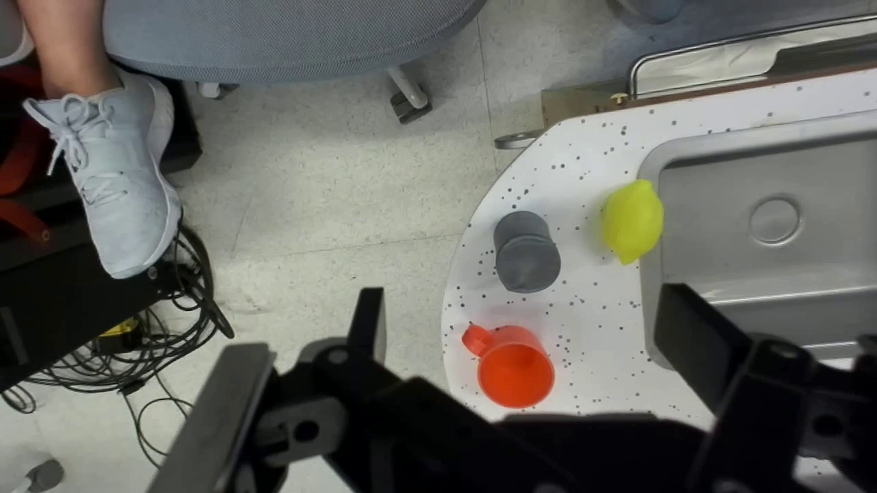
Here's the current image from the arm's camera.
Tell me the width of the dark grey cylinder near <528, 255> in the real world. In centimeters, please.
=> About 4.0 cm, judging by the image.
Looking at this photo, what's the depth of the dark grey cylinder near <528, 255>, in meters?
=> 0.331 m from the camera.
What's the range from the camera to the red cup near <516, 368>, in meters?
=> It's about 0.395 m away.
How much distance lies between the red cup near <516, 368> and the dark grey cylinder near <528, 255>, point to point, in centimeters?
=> Roughly 11.1 cm in a straight line.
